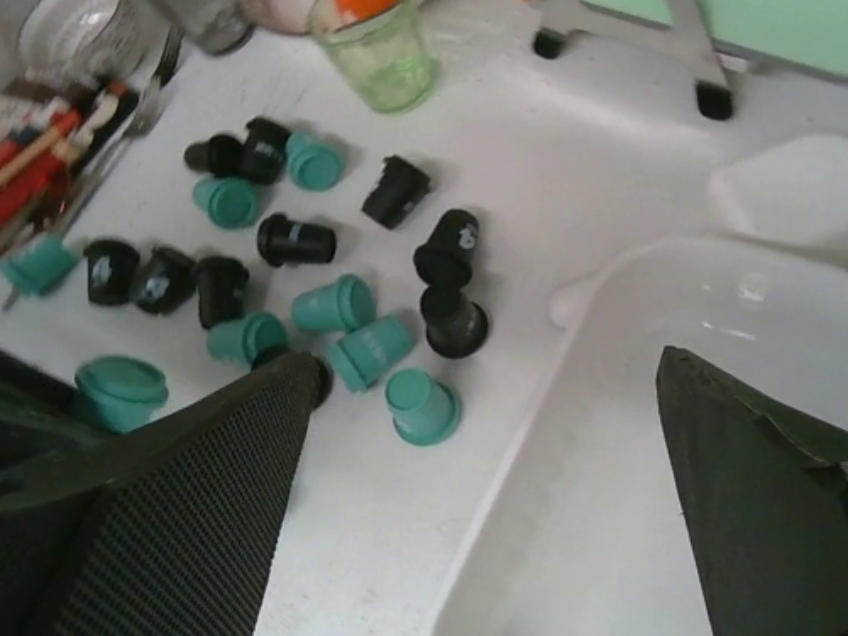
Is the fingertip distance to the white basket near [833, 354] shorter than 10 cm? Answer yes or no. no
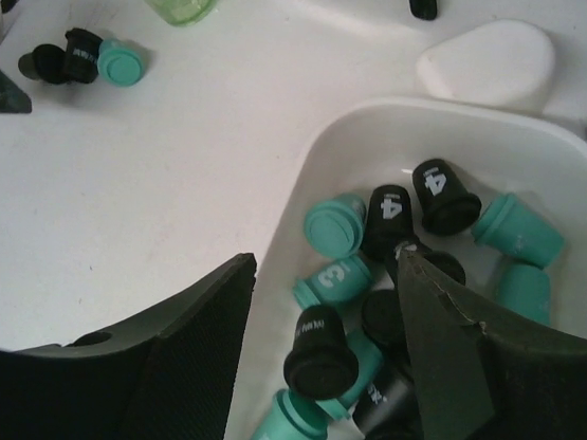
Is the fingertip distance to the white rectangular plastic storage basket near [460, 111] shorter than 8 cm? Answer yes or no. no
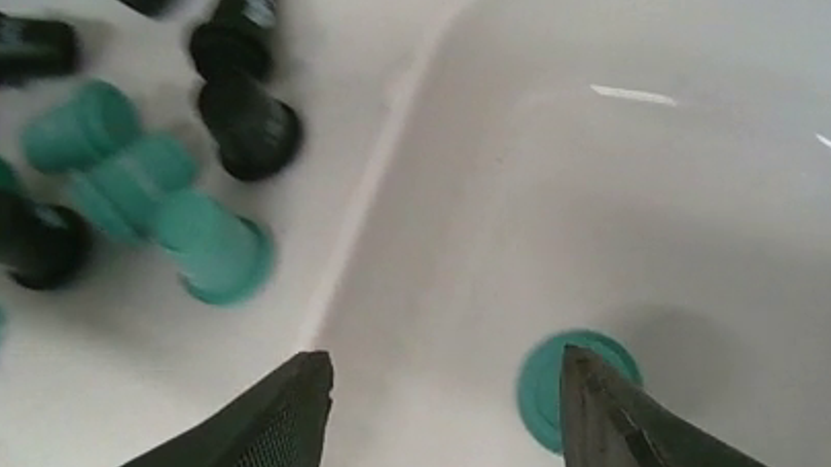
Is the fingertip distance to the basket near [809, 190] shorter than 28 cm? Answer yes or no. yes
